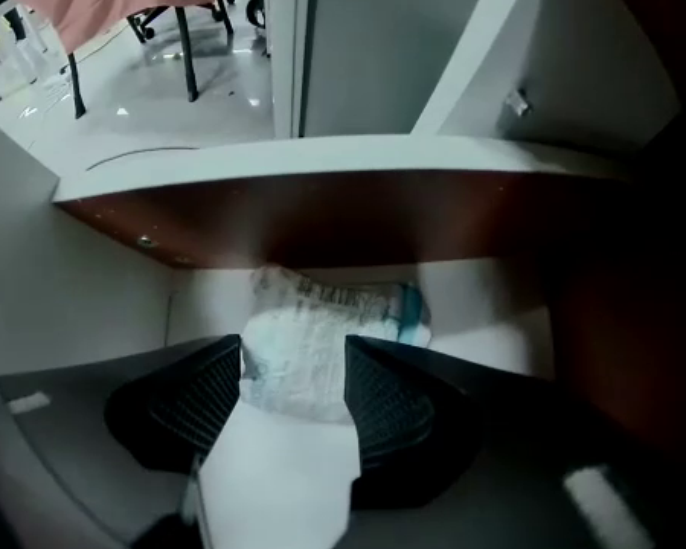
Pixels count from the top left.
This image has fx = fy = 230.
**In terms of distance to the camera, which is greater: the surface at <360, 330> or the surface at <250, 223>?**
Comparing the surface at <360, 330> with the surface at <250, 223>, the object at greater depth is the surface at <360, 330>.

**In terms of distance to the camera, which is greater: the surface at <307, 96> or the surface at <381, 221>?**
Comparing the surface at <307, 96> with the surface at <381, 221>, the object at greater depth is the surface at <307, 96>.

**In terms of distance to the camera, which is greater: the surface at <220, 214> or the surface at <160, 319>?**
Comparing the surface at <220, 214> with the surface at <160, 319>, the object at greater depth is the surface at <160, 319>.

